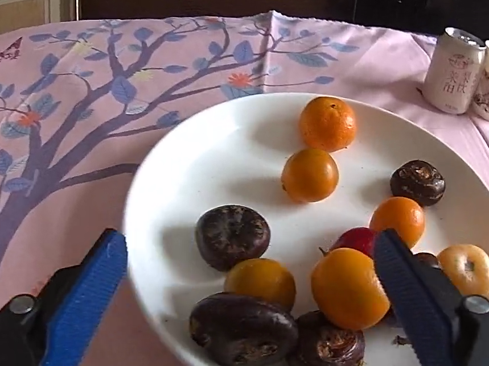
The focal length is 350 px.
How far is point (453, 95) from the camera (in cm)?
34.9
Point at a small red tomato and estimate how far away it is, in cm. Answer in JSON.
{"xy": [360, 237], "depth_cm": 17.6}
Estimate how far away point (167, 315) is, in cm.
14.7
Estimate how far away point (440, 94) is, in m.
0.357
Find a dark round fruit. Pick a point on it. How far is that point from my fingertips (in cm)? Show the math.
Where the fingertips would meet: pixel (248, 232), depth ≈ 13.1 cm
Dark round fruit: pixel (230, 235), depth ≈ 18.8 cm
Forward = object depth − fingertip depth = 18.8 − 13.1 = 5.7 cm
Right of the fingertips ≈ -1.0 cm
Down from the fingertips ≈ 1.7 cm
Distance = √(forward² + right² + down²) = √(5.7² + (-1.0)² + 1.7²) = 6.0 cm
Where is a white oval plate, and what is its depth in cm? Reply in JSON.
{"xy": [230, 153], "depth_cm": 26.7}
